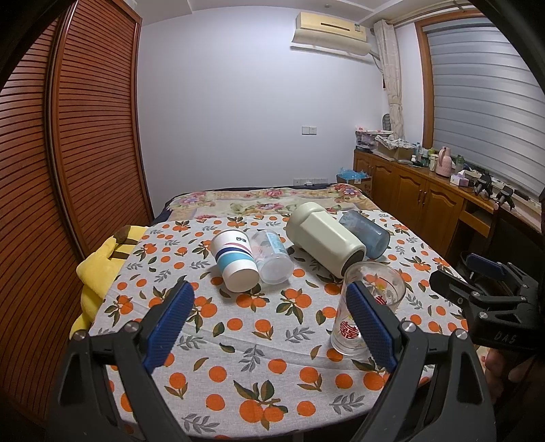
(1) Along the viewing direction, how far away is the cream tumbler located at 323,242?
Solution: 32.0 cm or so.
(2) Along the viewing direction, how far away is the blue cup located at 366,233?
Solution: 36.1 cm or so.
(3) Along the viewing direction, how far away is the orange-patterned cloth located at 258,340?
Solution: 22.8 cm or so.
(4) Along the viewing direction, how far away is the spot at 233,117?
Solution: 190.8 cm or so.
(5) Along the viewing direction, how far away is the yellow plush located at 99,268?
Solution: 41.1 cm or so.
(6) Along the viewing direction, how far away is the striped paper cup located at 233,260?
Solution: 28.9 cm or so.
